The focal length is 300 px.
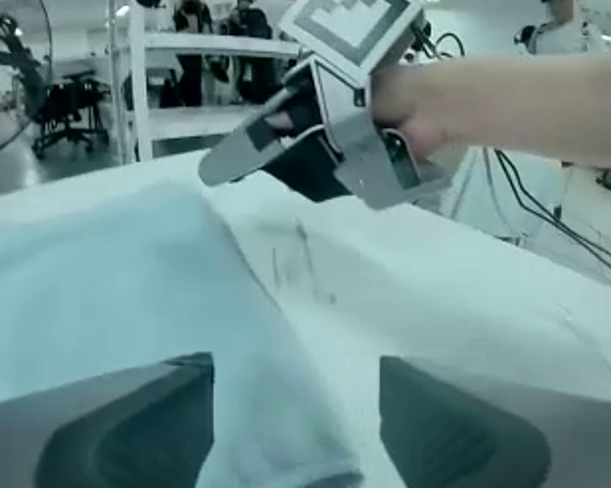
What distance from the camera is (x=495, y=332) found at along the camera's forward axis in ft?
0.641

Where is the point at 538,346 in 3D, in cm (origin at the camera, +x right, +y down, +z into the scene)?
(16.8, 7.7, 18.2)

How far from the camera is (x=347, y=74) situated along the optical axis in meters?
0.152

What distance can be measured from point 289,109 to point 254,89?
2.749 metres

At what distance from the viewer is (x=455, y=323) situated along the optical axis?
0.665ft

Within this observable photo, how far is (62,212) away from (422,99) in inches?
14.95

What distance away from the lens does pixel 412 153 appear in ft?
0.633

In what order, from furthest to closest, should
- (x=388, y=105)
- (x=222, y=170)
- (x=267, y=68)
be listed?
(x=267, y=68)
(x=222, y=170)
(x=388, y=105)

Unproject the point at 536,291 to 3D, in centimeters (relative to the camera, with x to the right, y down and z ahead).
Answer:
(21.1, 4.7, 23.6)

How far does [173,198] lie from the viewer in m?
0.339

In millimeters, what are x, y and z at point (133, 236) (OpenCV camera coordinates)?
(-164, -6, 261)

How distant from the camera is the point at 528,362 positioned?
0.171m

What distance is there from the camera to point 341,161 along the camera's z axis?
0.695ft

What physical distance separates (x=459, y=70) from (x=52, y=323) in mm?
316

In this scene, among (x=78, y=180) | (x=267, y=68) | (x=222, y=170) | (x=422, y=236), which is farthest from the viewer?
(x=267, y=68)

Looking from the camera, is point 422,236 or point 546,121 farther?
point 422,236

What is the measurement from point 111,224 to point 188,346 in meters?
0.187

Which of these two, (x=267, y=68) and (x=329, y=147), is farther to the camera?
(x=267, y=68)

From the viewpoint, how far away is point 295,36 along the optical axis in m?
0.152

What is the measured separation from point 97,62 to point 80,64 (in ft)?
0.534

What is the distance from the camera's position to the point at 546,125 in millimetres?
145

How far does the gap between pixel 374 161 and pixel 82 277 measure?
0.776ft

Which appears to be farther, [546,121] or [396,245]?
[396,245]
